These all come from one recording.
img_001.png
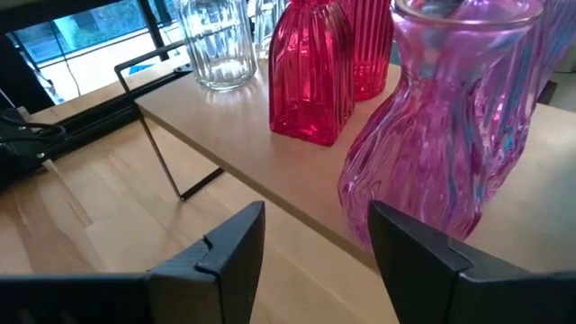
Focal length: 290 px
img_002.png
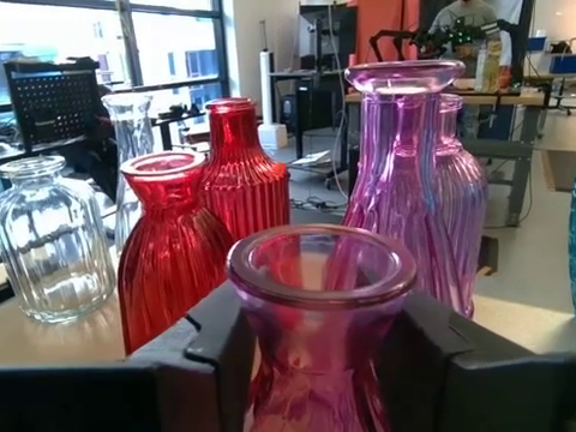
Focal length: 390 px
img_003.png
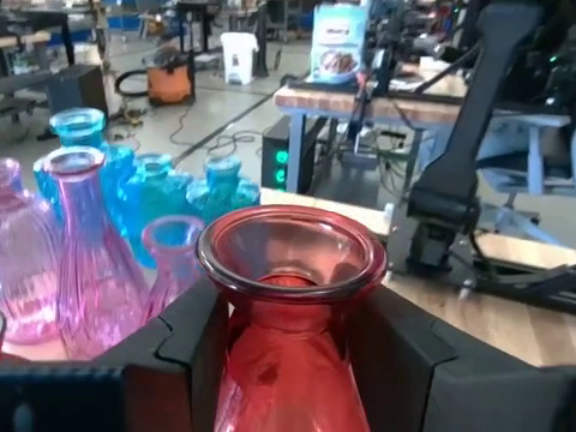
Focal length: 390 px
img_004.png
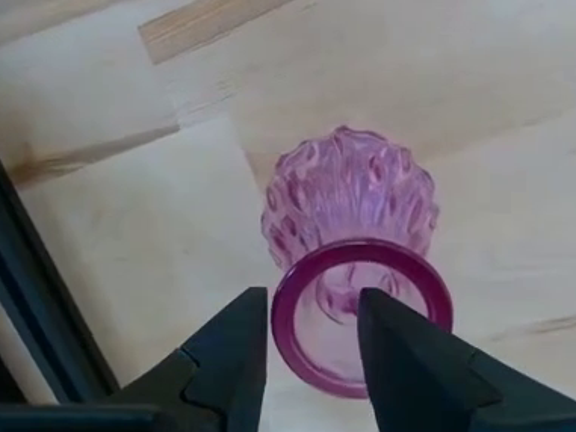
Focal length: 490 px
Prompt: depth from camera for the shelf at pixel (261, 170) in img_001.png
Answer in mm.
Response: It's roughly 196 mm from the lens.

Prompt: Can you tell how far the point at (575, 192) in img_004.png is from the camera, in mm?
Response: The camera is 202 mm from the point at (575, 192) in img_004.png.

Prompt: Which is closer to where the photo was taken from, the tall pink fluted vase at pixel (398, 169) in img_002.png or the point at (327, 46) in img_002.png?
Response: The closer one is the tall pink fluted vase at pixel (398, 169) in img_002.png.

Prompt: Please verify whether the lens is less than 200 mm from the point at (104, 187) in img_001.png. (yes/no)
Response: no

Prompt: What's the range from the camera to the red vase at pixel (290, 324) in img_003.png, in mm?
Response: It's 84 mm away.

